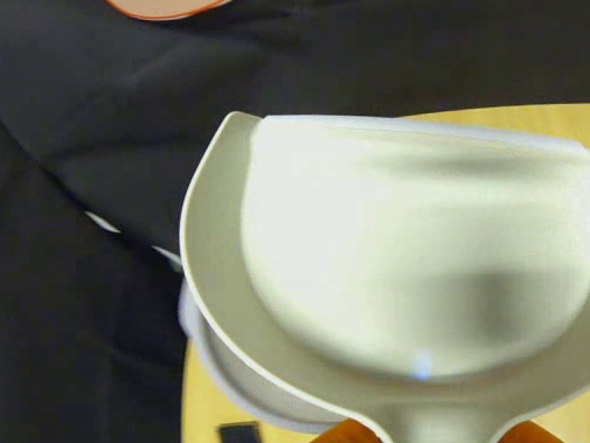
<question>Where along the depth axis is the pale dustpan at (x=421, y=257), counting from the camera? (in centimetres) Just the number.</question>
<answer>15.4</answer>
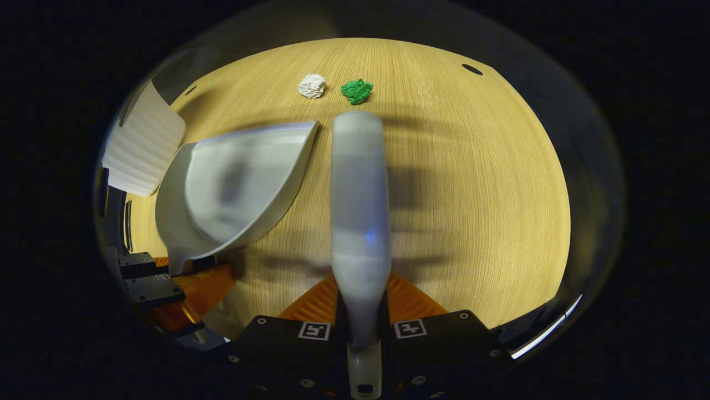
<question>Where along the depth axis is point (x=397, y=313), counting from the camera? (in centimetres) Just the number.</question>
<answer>8.0</answer>
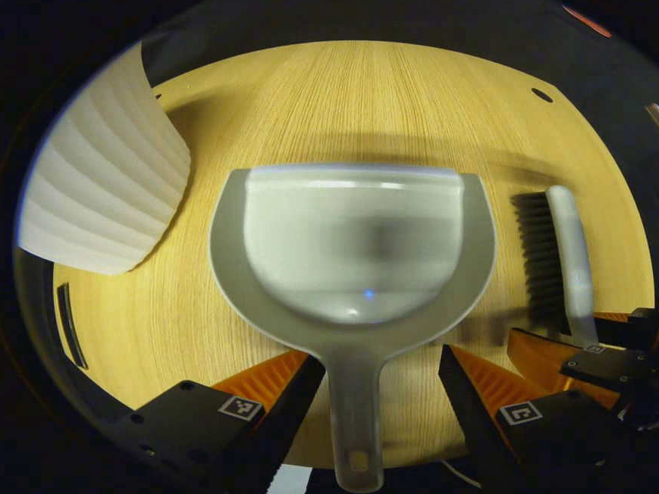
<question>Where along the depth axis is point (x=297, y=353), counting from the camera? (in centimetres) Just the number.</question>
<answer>12.5</answer>
